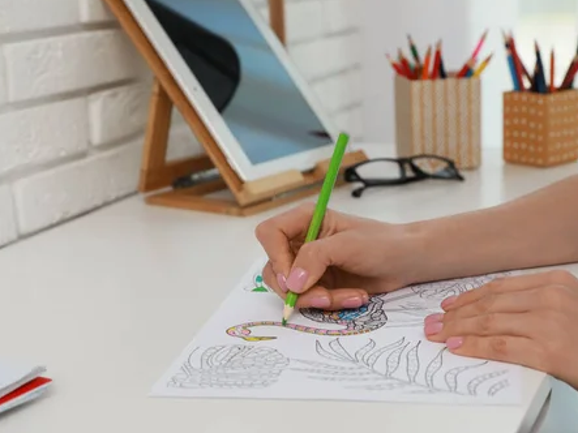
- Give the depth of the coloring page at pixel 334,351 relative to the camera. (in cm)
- 114.0 cm
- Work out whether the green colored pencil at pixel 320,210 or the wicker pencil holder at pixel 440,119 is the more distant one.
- the wicker pencil holder
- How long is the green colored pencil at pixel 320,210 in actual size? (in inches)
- 6.5 in
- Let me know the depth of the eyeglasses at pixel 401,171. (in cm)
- 170.1 cm
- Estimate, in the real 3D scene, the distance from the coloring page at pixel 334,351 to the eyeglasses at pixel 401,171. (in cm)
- 58.8 cm
